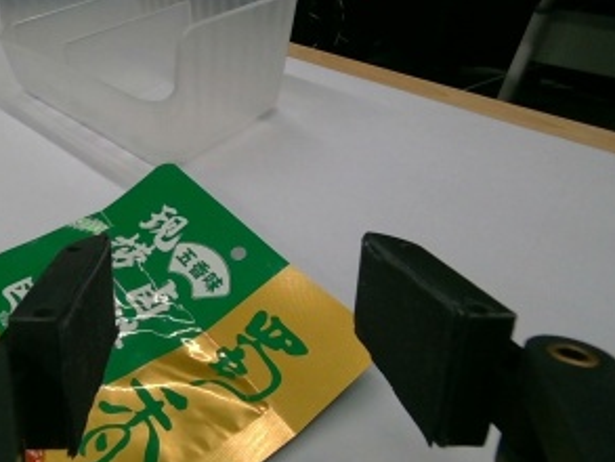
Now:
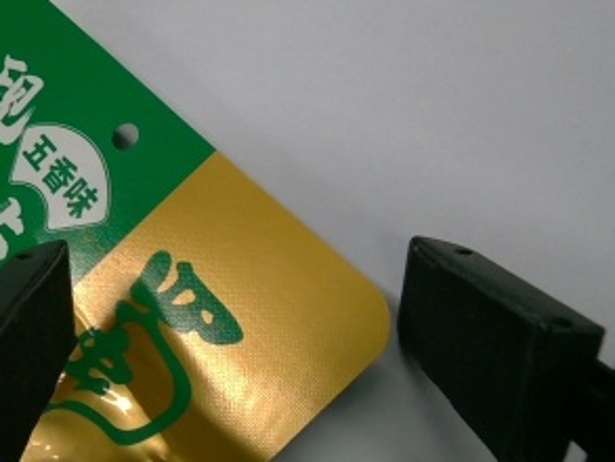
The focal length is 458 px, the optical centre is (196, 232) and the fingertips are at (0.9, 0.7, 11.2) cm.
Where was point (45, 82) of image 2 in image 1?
[188, 221]
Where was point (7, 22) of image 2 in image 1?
[163, 187]
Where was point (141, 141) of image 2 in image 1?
[248, 256]
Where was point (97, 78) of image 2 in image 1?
[220, 222]
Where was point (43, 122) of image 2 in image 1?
[187, 241]
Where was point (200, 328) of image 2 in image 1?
[285, 347]
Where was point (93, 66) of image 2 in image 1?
[218, 215]
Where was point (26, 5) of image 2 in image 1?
[175, 179]
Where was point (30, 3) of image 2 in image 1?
[178, 179]
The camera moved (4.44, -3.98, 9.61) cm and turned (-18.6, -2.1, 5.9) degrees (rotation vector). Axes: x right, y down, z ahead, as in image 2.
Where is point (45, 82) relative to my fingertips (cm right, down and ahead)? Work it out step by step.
In image 1: (188, 221)
Lens distortion: small
With the camera's turn undone = (188, 221) rotated by (18.6, 2.1, -5.9) degrees = (196, 66)
Parallax in x = 196 - 45 = 151 px
Pixels from centre = 196 - 196 = 0 px
Depth = (focal length × move right - pixels from centre × move ahead) / parallax = (458 × 4.44 - 0 × 9.61) / 151 = (2033.52 - 0) / 151 = 2033.52 / 151 = 13.5 cm
Right of the camera = (x - centre x) × depth / focal length = (45 - 196) × 13.5 / 458 = -4.5 cm
Down from the camera = (y - centre y) × depth / focal length = (82 - 232) × 13.5 / 458 = -4.4 cm
From the fingertips = (right, down, depth) - fingertips = (-4.5, -4.4, 13.5) - (0.9, 0.7, 11.2) = (-5.4, -5.1, 2.3) cm
Between the fingers? no
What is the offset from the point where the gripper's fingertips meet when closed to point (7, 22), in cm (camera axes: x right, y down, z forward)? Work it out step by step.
In image 1: (163, 187)
Lens distortion: small
With the camera's turn undone = (163, 187) rotated by (18.6, 2.1, -5.9) degrees = (165, 30)
Parallax in x = 165 - 7 = 158 px
Pixels from centre = 165 - 196 = -31 px
Depth = (focal length × move right - pixels from centre × move ahead) / parallax = (458 × 4.44 - (-31) × 9.61) / 158 = (2033.52 - (-297.91)) / 158 = 2331.43 / 158 = 14.8 cm
Right of the camera = (x - centre x) × depth / focal length = (7 - 196) × 14.8 / 458 = -6.1 cm
Down from the camera = (y - centre y) × depth / focal length = (22 - 232) × 14.8 / 458 = -6.8 cm
From the fingertips = (right, down, depth) - fingertips = (-6.1, -6.8, 14.8) - (0.9, 0.7, 11.2) = (-7.0, -7.5, 3.6) cm
Between the fingers? no
